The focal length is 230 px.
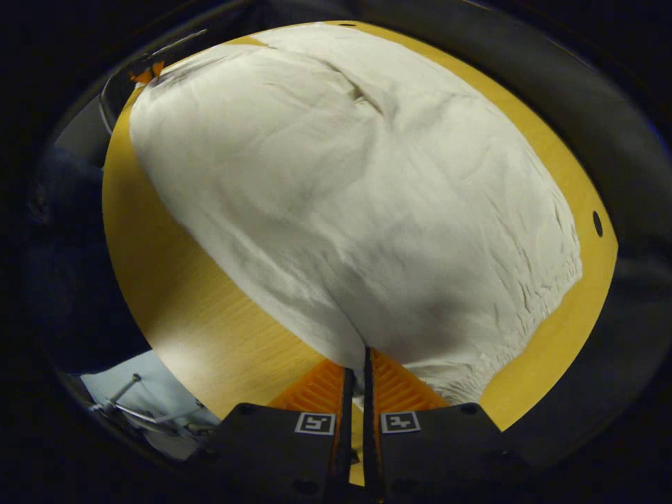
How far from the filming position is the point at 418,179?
138mm

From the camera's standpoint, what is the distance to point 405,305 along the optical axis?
5.29 inches

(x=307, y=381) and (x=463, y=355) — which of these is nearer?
(x=307, y=381)

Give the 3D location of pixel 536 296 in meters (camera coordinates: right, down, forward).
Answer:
(0.191, 0.047, 0.147)

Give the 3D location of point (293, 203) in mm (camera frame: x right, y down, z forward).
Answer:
(-26, -33, 132)

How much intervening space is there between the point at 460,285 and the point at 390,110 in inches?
6.30

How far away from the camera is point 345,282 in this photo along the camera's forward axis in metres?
0.131

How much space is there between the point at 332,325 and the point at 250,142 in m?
0.151

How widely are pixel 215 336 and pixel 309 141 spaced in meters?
0.166

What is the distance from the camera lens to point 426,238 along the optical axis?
13.7 cm

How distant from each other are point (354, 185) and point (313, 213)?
0.033 meters

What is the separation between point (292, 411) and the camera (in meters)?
0.063

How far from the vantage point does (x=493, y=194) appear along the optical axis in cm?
14.3

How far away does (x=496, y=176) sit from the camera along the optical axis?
5.68 inches

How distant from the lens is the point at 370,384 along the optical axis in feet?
0.310

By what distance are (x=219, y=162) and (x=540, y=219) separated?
0.281 metres

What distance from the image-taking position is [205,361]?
13.1 centimetres

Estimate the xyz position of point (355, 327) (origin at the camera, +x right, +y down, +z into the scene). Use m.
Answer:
(0.011, 0.052, 0.129)

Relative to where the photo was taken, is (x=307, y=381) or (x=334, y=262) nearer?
(x=307, y=381)

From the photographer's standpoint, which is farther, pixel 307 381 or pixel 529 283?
pixel 529 283

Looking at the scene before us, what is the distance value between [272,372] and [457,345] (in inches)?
5.45
